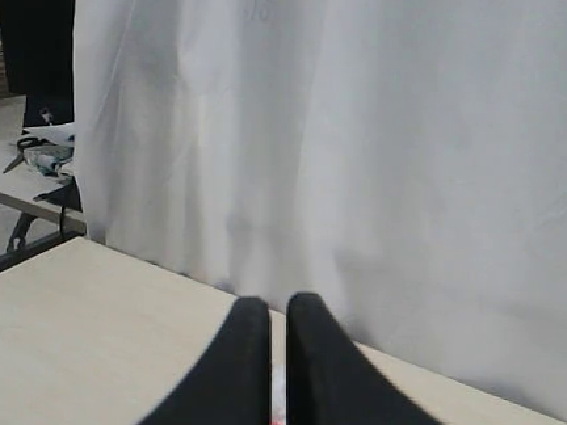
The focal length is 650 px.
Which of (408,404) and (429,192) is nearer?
(408,404)

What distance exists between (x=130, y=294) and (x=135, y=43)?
354mm

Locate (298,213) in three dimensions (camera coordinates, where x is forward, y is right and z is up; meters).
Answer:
(0.840, 0.019, -0.001)

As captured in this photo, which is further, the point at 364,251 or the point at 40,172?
the point at 40,172

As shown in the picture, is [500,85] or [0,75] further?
[0,75]

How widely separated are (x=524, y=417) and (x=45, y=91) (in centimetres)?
104.5

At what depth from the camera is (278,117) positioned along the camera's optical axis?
81.3 centimetres

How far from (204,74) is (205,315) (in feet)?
1.078

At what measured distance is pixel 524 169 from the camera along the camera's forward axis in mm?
690

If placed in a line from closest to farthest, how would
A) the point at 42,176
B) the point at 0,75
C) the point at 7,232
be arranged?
the point at 42,176
the point at 7,232
the point at 0,75

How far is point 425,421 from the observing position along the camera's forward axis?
75 mm

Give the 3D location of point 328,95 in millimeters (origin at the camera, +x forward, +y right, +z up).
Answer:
(771, 54, 140)

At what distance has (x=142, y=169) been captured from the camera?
95.1 centimetres

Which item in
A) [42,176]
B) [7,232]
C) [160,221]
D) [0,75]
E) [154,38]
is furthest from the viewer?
[0,75]

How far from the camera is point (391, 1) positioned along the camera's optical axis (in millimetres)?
704

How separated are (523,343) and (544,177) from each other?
19.6 cm

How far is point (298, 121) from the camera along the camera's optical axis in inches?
31.53

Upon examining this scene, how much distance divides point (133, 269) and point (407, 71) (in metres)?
0.519

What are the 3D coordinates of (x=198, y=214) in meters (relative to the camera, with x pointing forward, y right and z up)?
(0.927, -0.122, -0.003)

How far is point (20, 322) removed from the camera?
0.845 metres

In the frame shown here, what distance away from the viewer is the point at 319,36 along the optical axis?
29.76 inches

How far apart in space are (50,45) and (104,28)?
16.43 inches

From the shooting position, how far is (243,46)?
81.3 cm
